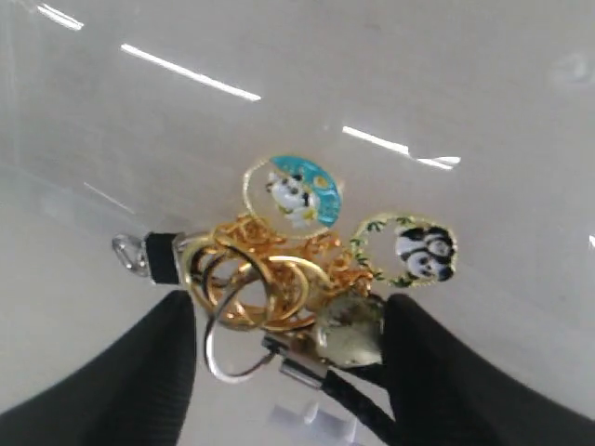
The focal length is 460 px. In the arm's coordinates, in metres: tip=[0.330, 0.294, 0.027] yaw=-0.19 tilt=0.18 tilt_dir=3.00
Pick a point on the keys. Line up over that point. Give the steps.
Keys: at (280, 269)
Where the gripper would land: (293, 325)
Error right in the image ≈ -0.005 m
Error up in the image ≈ 0.012 m
Image right, in the arm's axes = (cos(yaw), sin(yaw)) = (cos(-0.19), sin(-0.19)) = (0.982, -0.189)
Image up, in the arm's axes = (-sin(yaw), cos(yaw)) = (0.189, 0.982)
Move = error right · image right + error up · image up = -0.005 · (0.982, -0.189) + 0.012 · (0.189, 0.982) = (-0.003, 0.013) m
Goal = tip + move = (0.330, 0.294) + (-0.003, 0.013) = (0.327, 0.307) m
Distance to move = √((-0.003)² + 0.013²) = 0.013 m
Lined up before the move (within 0.02 m)? 0.013 < 0.02, so yes
